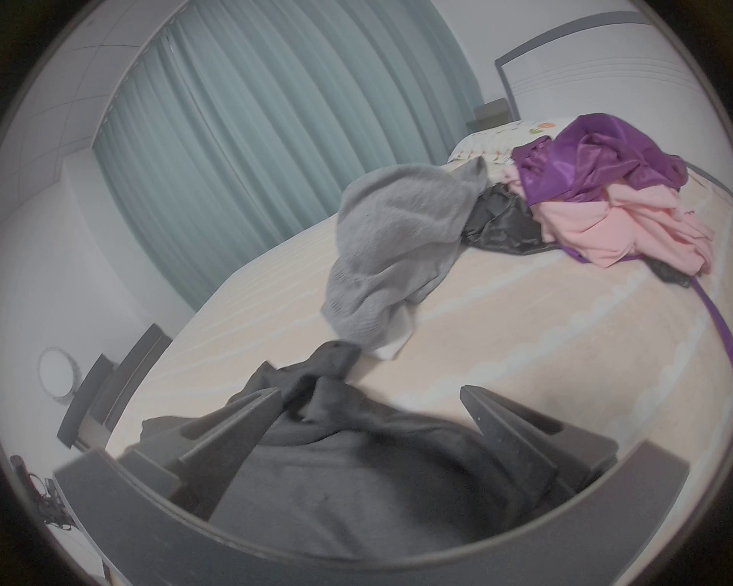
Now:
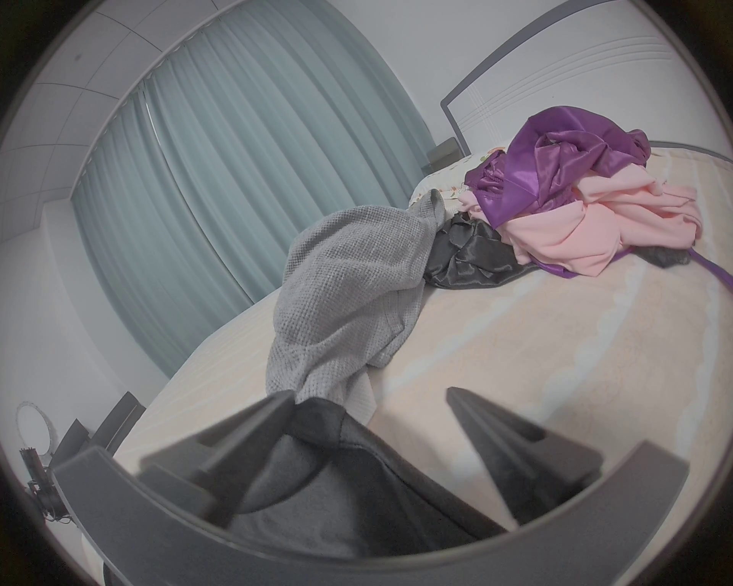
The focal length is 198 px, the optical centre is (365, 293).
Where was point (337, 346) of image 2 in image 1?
[389, 279]
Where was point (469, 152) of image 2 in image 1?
[518, 117]
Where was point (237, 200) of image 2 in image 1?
[269, 138]
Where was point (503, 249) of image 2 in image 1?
[532, 225]
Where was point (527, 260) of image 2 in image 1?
[551, 239]
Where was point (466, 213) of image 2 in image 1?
[507, 185]
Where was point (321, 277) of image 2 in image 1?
[380, 223]
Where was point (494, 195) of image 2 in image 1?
[534, 176]
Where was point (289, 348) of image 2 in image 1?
[353, 276]
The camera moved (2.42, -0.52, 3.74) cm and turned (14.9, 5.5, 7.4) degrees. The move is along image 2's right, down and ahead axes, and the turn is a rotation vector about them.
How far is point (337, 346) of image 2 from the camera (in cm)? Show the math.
Match in image 1: (389, 279)
Lens distortion: small
Without the rotation = (389, 279) rotated by (-14.9, -5.5, -7.4) degrees = (371, 329)
Parallax in x = 371 − 337 = 34 px
Pixels from centre = 371 − 365 = 6 px
Depth = (focal length × move right − pixels from centre × move ahead) / parallax = (198 × 2.42 − 6 × 3.74) / 34 = (479.16 − 22.44) / 34 = 456.72 / 34 = 13.4 cm
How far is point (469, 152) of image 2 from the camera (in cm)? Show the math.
Match in image 1: (518, 117)
Lens distortion: too large to triangulate
Depth by eye ≈ 86.6 cm
